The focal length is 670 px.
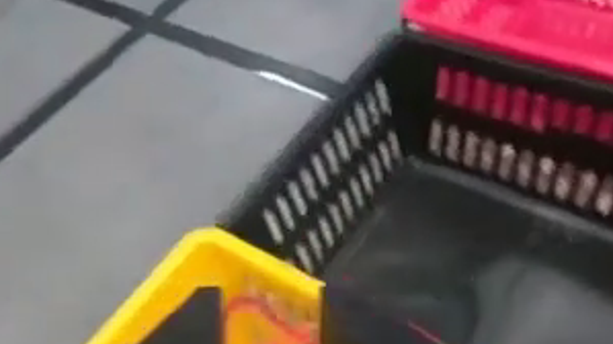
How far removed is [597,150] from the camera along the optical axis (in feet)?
0.765

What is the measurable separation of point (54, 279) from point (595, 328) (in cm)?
144.7

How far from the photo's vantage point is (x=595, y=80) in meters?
0.223

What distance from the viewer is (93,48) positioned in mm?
2072

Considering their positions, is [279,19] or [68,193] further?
[279,19]

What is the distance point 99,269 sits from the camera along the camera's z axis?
1.489 meters

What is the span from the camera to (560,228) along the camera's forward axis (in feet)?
0.818

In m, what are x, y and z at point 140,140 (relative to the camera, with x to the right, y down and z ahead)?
(-0.451, -0.086, 1.758)

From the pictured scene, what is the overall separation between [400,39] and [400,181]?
55 mm

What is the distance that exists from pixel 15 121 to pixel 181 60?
0.527 meters

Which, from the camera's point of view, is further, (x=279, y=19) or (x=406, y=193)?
(x=279, y=19)

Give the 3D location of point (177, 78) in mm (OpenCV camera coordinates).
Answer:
(-379, -270, 1907)

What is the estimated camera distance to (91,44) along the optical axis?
209.2cm

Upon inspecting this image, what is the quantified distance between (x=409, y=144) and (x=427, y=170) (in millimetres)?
13

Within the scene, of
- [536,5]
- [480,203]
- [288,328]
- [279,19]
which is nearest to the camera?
[288,328]

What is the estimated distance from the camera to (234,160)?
1663 millimetres

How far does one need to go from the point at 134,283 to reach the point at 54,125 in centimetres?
64.8

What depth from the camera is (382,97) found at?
24.8 centimetres

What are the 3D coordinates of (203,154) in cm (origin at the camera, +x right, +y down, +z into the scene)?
(-26.7, -4.4, 168.9)

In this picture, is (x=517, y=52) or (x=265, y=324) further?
(x=517, y=52)

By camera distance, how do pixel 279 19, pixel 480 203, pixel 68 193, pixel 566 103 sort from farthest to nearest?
pixel 279 19
pixel 68 193
pixel 480 203
pixel 566 103

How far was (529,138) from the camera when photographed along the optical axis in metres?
0.245

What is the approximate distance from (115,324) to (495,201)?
151 millimetres
